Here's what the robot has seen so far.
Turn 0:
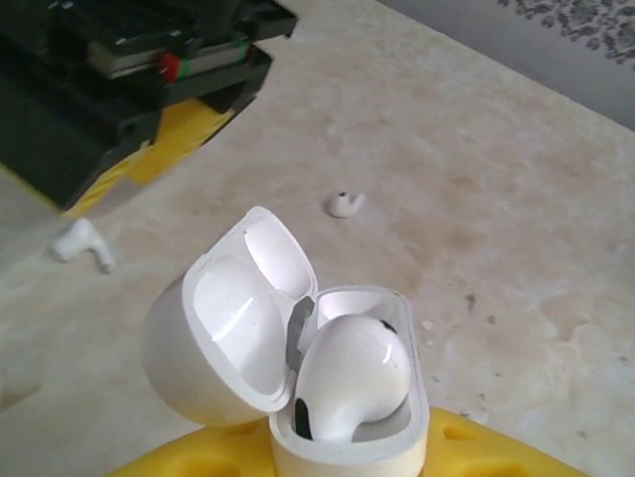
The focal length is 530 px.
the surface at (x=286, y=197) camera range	34 centimeters
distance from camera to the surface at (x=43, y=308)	24 centimeters
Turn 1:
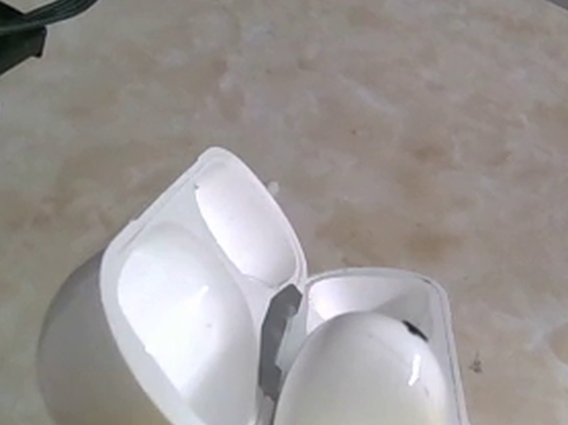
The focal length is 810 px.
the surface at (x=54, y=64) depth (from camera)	38 centimeters
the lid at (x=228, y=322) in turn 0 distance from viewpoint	7 centimeters
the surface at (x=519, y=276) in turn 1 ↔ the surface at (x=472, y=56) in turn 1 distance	19 centimeters
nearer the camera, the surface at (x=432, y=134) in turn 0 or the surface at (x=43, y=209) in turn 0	the surface at (x=43, y=209) in turn 0
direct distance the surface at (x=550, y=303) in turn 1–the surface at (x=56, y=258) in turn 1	21 centimeters
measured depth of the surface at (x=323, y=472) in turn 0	6 centimeters
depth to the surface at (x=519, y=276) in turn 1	36 centimeters
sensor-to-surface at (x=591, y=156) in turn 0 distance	49 centimeters
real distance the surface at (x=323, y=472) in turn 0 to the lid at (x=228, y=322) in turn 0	2 centimeters
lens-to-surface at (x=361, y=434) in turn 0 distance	7 centimeters
